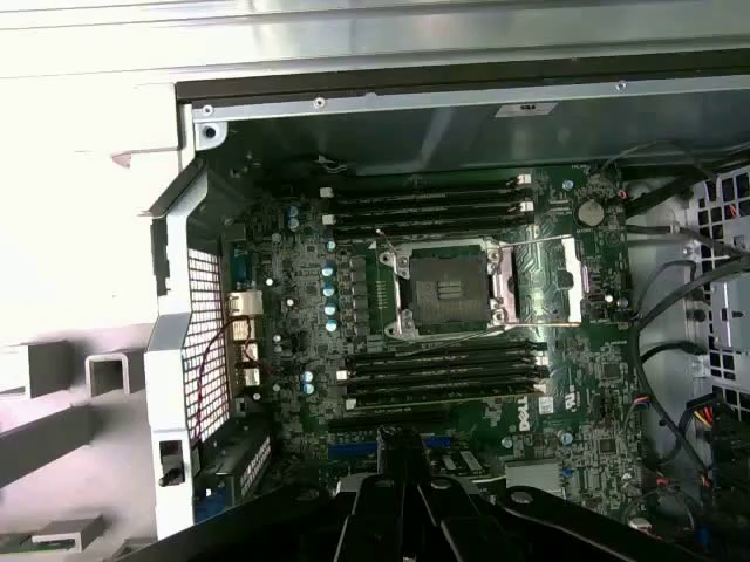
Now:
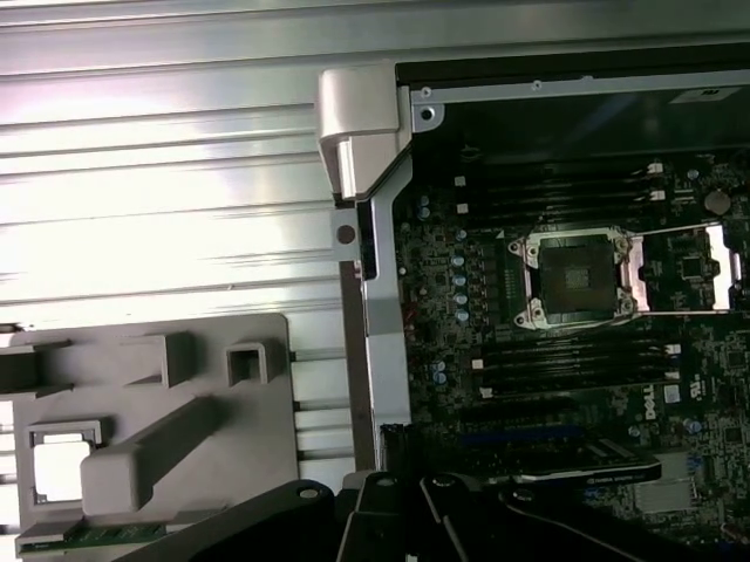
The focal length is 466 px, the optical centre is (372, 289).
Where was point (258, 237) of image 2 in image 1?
[137, 247]
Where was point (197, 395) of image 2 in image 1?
[73, 404]
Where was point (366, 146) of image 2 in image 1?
[149, 164]
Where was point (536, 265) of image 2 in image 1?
[407, 275]
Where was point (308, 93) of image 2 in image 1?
hidden
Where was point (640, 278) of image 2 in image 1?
[509, 289]
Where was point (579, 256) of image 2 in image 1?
[451, 267]
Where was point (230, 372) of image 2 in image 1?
[92, 382]
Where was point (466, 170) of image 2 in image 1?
[336, 181]
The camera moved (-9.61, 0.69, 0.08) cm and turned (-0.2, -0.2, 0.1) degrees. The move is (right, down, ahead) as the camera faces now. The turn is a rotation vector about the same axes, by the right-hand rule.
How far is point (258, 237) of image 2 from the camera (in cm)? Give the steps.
In image 1: (137, 247)
Lens distortion: small
With the camera's turn undone = (137, 247) rotated by (0.2, 0.2, -0.1) degrees = (139, 246)
Disparity in x = 139 − 258 = -119 px
Pixels from centre = 139 − 372 = -233 px
Depth = (focal length × move right − pixels from centre × move ahead) / disparity = (466 × (-9.61) − (-233) × 0.08) / (-119) = (-4478.26 − (-18.64)) / (-119) = -4459.62 / (-119) = 37.5 cm
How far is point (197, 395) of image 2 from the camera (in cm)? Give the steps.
In image 1: (73, 404)
Lens distortion: small
With the camera's turn undone = (73, 404) rotated by (0.2, 0.2, -0.1) degrees = (76, 403)
Disparity in x = 76 − 197 = -121 px
Pixels from centre = 76 − 372 = -296 px
Depth = (focal length × move right − pixels from centre × move ahead) / disparity = (466 × (-9.61) − (-296) × 0.08) / (-121) = (-4478.26 − (-23.68)) / (-121) = -4454.58 / (-121) = 36.8 cm
